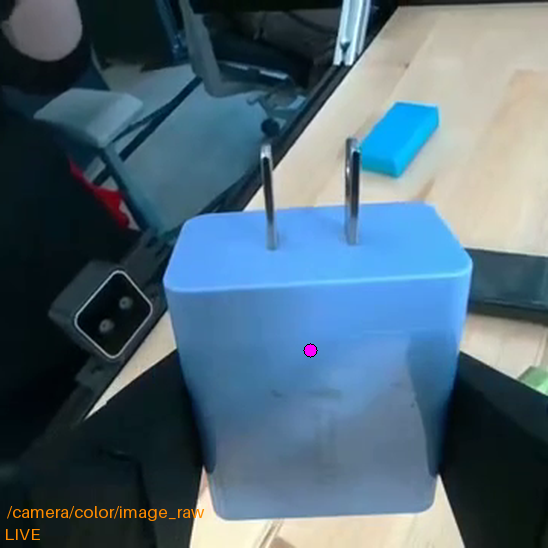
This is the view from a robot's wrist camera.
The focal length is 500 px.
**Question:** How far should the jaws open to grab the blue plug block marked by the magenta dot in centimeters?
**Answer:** 4.5 centimetres

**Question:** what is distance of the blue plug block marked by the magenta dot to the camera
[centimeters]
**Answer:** 7.9 centimetres

